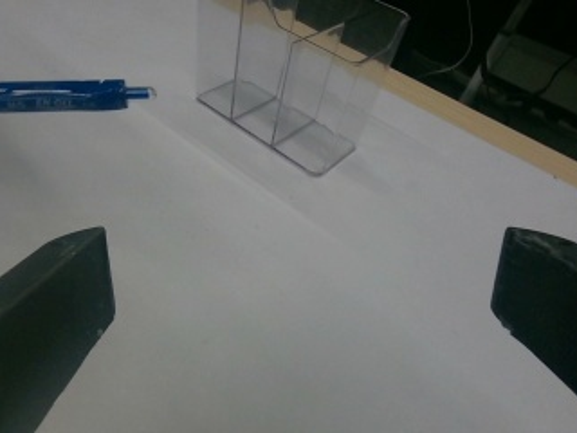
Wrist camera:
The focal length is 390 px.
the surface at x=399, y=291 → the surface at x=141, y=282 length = 14.1 centimetres.
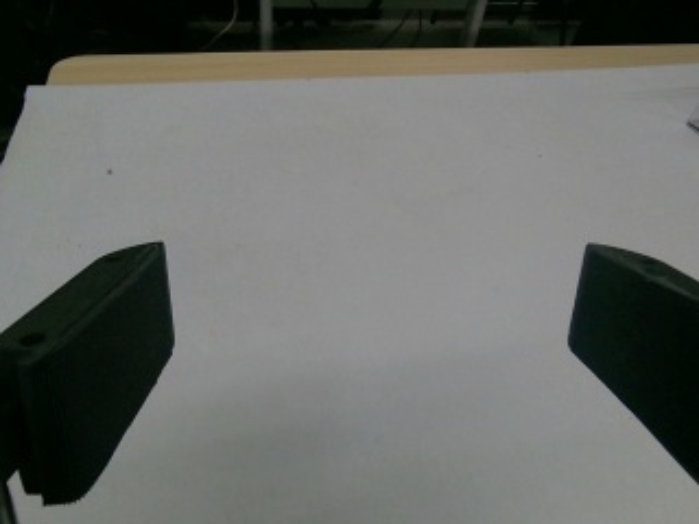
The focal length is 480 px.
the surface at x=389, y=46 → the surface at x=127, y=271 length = 201.1 centimetres.
